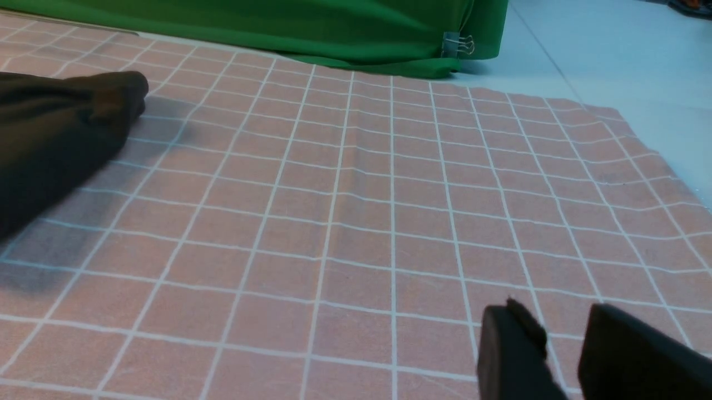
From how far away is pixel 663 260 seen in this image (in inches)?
15.58

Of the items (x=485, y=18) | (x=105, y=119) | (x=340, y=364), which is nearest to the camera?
(x=340, y=364)

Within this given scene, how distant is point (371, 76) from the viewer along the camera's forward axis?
2.032 ft

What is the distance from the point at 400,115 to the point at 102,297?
34.9 centimetres

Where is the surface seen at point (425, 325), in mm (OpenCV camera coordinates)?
(36, 71, 309)

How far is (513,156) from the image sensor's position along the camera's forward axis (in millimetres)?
502

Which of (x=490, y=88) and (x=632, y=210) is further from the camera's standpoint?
(x=490, y=88)

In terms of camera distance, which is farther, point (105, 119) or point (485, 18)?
point (485, 18)

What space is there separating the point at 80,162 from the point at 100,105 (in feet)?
0.21

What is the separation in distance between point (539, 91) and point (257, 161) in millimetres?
409

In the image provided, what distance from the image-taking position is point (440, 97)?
59.5 centimetres

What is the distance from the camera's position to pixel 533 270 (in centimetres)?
36.5

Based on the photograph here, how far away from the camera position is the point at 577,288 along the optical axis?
1.165 feet

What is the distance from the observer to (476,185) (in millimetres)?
449

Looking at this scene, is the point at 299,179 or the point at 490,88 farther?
the point at 490,88

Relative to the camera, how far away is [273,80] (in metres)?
0.57

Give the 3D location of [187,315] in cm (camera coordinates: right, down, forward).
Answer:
(-10.3, 6.1, 29.1)

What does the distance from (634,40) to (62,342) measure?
3.331 ft

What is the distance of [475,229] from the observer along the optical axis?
15.56 inches

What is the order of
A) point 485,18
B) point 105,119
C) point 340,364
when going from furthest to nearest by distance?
1. point 485,18
2. point 105,119
3. point 340,364

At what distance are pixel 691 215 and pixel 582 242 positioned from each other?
12.5 centimetres

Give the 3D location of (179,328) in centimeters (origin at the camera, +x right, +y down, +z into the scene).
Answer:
(-10.5, 6.7, 28.4)

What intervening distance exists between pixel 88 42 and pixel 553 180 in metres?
0.53
